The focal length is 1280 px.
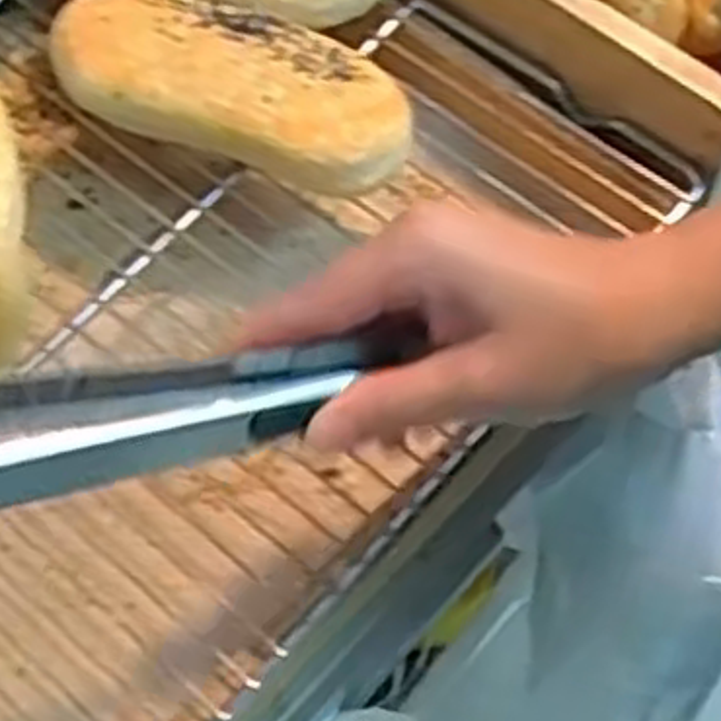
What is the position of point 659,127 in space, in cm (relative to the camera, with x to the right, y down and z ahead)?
(12.0, -9.4, 51.7)

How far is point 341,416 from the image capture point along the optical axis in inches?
15.29

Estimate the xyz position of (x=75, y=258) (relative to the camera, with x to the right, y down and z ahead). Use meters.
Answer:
(-0.126, -0.045, 0.562)

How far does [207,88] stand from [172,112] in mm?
17

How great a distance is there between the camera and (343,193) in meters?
0.500

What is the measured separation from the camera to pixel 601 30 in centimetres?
50.9

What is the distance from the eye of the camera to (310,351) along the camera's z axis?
0.407 meters

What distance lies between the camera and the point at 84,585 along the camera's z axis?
1.642 feet

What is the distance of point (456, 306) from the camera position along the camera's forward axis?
0.377 m

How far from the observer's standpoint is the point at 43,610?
0.490 metres

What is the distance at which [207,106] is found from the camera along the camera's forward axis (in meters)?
0.494

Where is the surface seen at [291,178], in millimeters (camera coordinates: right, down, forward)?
(-28, -72, 508)

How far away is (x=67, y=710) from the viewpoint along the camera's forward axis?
0.468 m
